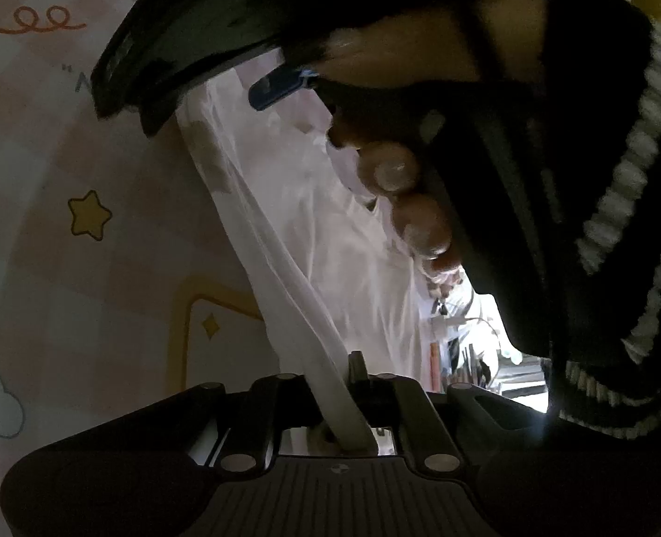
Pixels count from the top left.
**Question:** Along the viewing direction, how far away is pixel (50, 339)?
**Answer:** approx. 10.5 centimetres

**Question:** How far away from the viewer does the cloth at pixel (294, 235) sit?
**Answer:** approx. 30.2 centimetres

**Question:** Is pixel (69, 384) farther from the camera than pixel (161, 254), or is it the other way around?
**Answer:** pixel (161, 254)

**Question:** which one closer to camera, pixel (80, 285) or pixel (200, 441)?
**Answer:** pixel (200, 441)

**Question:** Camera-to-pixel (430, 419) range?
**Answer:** approx. 7.6 centimetres

